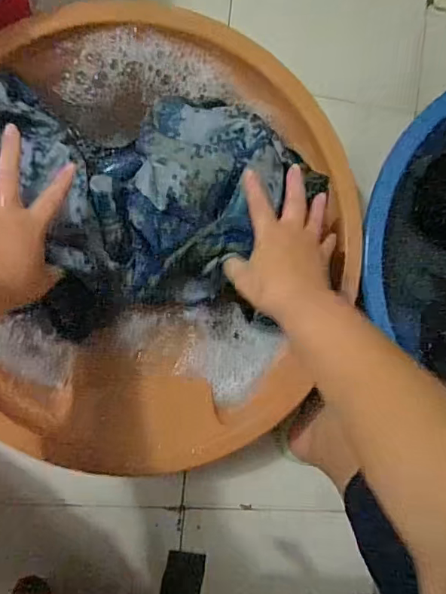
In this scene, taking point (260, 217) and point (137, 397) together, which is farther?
point (137, 397)

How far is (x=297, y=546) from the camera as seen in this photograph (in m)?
0.709

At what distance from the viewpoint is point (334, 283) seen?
576 mm

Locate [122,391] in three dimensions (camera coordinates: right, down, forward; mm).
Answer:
(-113, 105, 544)

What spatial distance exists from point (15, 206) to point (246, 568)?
568 millimetres

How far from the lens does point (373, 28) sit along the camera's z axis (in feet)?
2.614

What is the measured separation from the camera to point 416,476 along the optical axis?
0.299 metres

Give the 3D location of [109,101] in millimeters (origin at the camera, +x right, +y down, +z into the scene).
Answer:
(-125, -216, 538)

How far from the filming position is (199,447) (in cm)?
54.9

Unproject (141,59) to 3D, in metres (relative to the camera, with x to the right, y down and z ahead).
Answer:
(-0.090, -0.260, 0.537)

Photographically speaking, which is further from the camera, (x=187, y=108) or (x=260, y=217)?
(x=187, y=108)

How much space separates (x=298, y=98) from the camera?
1.838ft

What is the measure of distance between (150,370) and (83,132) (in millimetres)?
274

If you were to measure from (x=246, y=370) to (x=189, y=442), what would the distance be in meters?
0.107

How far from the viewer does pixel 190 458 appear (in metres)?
0.544

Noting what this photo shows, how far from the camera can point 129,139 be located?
551 mm

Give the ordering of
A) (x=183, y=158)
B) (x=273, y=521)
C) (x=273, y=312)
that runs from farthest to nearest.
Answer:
(x=273, y=521), (x=183, y=158), (x=273, y=312)

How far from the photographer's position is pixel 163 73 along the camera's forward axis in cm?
55.2

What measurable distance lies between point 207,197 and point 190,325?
14.6cm

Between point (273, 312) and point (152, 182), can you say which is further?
point (152, 182)

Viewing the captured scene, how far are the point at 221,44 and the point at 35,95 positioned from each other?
8.19 inches

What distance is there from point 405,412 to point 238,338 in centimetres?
27.9

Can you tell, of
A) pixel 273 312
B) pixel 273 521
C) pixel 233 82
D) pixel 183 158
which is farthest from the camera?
pixel 273 521
